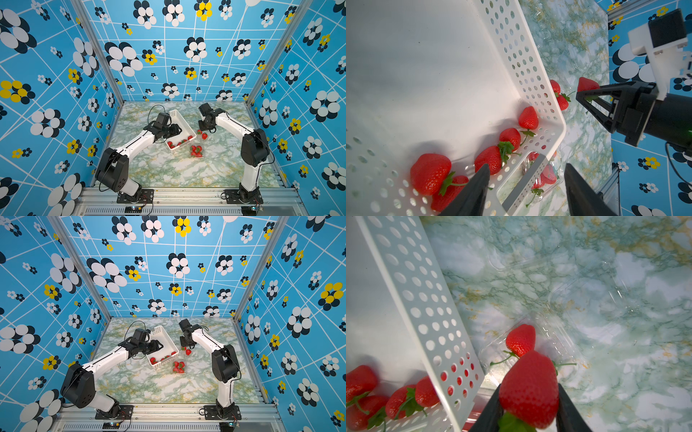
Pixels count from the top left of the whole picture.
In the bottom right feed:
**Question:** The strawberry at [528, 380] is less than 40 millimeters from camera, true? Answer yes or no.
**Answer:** no

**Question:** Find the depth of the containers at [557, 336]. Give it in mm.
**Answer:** about 182 millimeters

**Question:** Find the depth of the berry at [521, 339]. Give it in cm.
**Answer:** about 14.4 centimeters

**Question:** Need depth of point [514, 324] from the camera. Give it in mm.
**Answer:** about 179 millimeters

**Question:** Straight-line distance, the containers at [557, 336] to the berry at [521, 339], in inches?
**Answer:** about 2.6 inches

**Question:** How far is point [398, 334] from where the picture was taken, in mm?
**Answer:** about 180 millimeters

